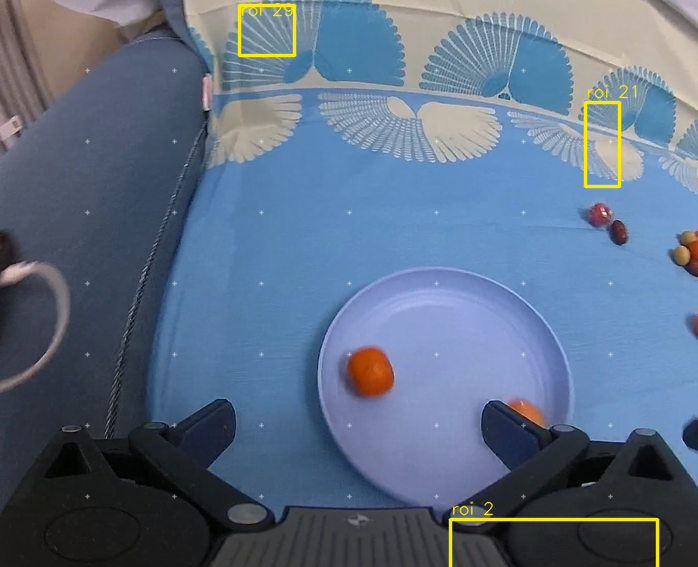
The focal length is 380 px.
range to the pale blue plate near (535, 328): 29.4 centimeters
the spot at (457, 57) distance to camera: 48.9 centimeters
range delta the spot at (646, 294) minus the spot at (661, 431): 9.8 centimeters
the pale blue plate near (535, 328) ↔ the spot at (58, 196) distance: 39.9 centimeters
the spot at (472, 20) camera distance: 44.6 centimeters
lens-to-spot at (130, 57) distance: 37.9 centimeters
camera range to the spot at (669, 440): 23.6 centimeters
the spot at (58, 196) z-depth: 21.8 centimeters
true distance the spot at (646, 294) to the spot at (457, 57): 42.7 centimeters
